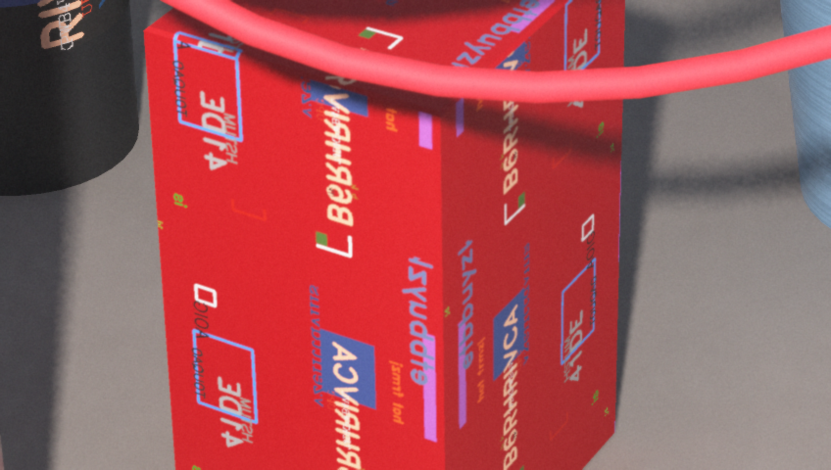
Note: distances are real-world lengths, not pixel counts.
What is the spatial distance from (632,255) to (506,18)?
0.545 ft

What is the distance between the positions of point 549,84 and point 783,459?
21.2cm

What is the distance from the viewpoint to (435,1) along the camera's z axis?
637mm

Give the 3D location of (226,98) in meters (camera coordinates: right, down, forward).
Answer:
(-0.037, -0.027, 0.628)

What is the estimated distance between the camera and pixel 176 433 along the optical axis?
2.247ft

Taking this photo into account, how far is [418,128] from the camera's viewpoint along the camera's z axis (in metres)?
0.605

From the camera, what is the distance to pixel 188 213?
650 millimetres

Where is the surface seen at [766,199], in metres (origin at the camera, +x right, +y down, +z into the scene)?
(0.089, -0.009, 0.806)

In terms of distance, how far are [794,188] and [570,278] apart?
0.487 feet

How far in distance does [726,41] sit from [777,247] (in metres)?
0.102

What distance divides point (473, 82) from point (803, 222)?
0.281 metres

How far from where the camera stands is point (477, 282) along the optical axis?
63.6cm

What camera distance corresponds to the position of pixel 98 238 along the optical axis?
79.6 cm

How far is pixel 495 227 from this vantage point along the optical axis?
63.7cm

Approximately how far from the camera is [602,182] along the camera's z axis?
2.224 feet

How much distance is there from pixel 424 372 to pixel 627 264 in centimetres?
15.5

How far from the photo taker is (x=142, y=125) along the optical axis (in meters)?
0.840

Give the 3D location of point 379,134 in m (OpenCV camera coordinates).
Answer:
(-0.007, -0.019, 0.611)
